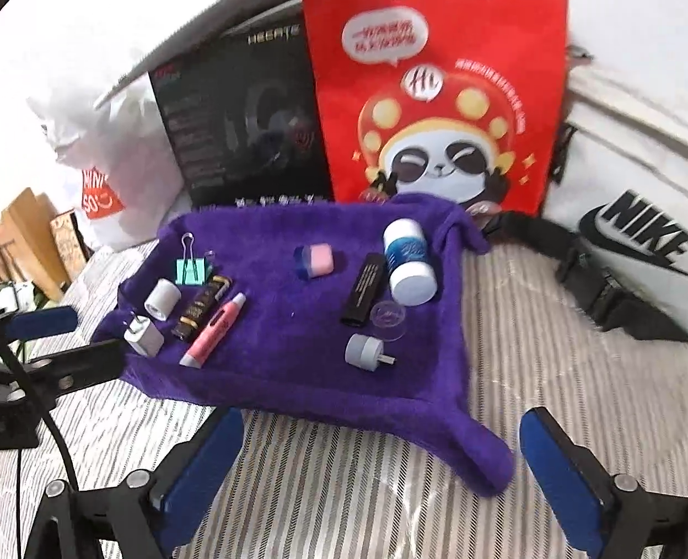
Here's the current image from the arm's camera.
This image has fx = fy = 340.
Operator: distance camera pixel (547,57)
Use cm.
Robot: It's about 20.6 cm away.
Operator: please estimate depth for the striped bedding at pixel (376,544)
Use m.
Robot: Somewhere near 0.152 m.
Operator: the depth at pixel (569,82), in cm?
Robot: Estimated at 21.5 cm.
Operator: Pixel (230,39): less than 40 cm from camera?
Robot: Yep
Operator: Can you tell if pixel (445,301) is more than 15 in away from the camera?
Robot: Nope
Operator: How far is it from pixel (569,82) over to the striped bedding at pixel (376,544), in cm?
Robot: About 38.7 cm, straight-line.
